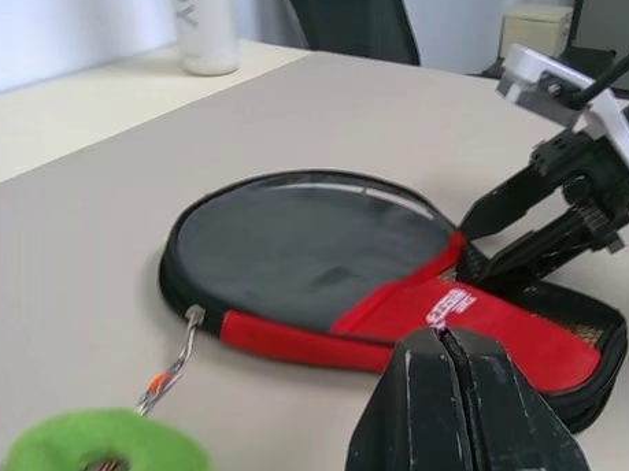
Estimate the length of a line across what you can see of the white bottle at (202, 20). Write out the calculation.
Physical size ≈ 7.8 cm
Edge pixels: (175, 24), (234, 16)
Size in the image = √((234 - 175)² + (24 - 16)²) = 60 px
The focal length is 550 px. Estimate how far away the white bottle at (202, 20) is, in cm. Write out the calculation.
Depth = focal length · physical size / size in the image = 550 · 7.8 / 60 = 71.5 cm
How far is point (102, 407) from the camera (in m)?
0.262
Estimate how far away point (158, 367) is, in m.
0.285
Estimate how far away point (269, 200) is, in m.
0.402
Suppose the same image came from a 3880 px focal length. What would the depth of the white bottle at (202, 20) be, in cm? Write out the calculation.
Depth = focal length · physical size / size in the image = 3880 · 7.8 / 60 = 504.4 cm
